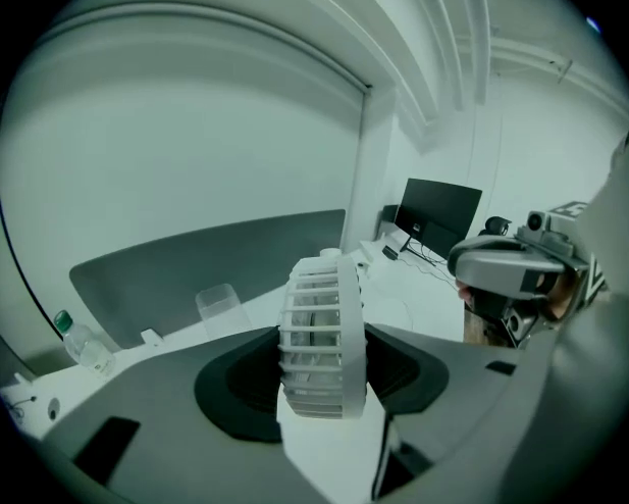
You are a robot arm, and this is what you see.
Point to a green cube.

I can't spot any green cube.

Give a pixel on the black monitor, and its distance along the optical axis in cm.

<440, 218>, 66 cm

